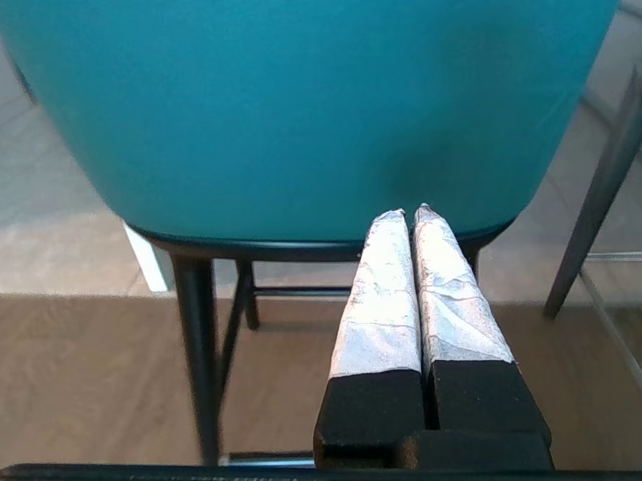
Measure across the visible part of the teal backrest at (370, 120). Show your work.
Actual span ≈ 32.2 cm
Edges: (53, 120), (568, 120)
Span in the image = 568 - 53 = 515 px
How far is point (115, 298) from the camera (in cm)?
102.9
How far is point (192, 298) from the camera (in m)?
0.442
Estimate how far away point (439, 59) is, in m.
0.222
